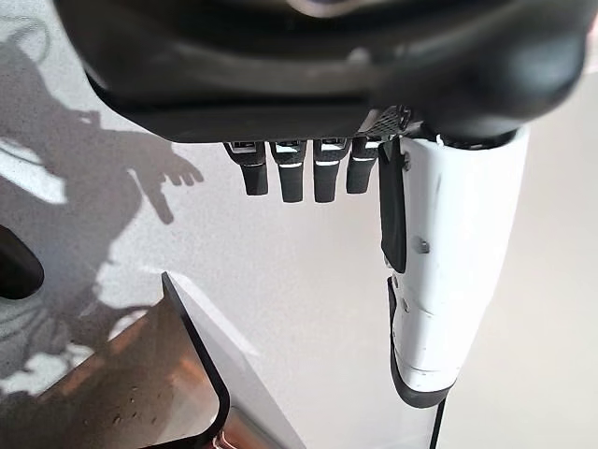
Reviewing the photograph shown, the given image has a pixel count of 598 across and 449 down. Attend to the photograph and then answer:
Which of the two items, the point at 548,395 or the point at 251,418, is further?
the point at 548,395

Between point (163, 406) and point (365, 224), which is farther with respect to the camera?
point (365, 224)

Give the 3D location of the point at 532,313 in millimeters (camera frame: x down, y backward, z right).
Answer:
(330, -1047, 777)

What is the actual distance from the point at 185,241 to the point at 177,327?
0.16 m

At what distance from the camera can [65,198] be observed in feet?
1.48

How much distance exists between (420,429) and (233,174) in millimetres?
1318

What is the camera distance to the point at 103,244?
0.48 meters

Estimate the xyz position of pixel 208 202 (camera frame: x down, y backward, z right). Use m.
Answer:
(-0.031, -0.590, -0.193)

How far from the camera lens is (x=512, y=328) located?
1102 millimetres

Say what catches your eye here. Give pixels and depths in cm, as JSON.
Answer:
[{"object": "brown box", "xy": [140, 392], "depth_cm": 53.8}]

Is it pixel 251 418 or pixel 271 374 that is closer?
pixel 251 418

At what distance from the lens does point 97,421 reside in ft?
1.63

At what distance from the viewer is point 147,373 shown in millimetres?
543

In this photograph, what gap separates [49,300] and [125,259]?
0.367ft

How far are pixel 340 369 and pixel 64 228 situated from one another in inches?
30.13

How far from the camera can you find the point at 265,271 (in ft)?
2.26

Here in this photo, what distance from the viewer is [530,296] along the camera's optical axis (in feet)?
3.41

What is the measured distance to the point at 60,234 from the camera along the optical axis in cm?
44.8
